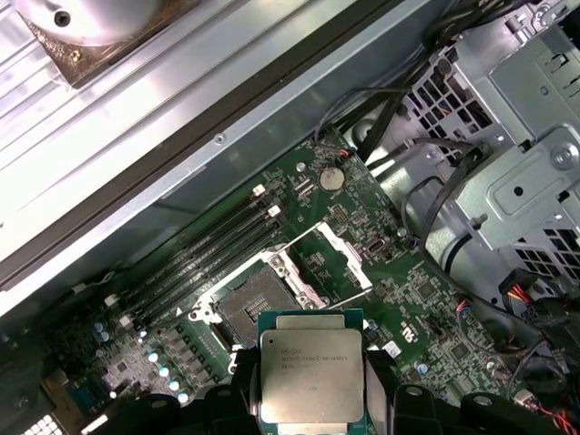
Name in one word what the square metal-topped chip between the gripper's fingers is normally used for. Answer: Computing
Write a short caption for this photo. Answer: A robotic gripper holds a processor above an open socket on a green motherboard.
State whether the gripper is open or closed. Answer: The gripper is closed on the object between its fingers.
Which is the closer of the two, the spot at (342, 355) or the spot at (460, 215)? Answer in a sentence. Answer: That would be the spot at (342, 355).
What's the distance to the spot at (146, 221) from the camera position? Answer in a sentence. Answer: It's about 22.1 cm away.
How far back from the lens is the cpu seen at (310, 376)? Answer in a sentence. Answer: The cpu seen at (310, 376) sits about 14.5 cm away.
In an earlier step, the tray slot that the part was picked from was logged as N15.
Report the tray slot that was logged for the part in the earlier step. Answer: Slot N15
